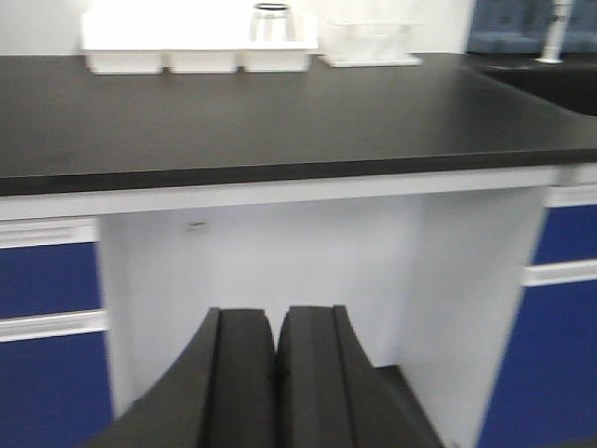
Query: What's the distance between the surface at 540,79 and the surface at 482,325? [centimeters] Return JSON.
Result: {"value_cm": 66.8}
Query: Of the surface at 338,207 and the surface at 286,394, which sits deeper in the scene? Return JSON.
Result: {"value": "surface at 338,207"}
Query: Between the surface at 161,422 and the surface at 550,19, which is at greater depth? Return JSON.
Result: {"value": "surface at 550,19"}
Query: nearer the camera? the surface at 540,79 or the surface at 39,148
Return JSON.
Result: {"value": "surface at 39,148"}
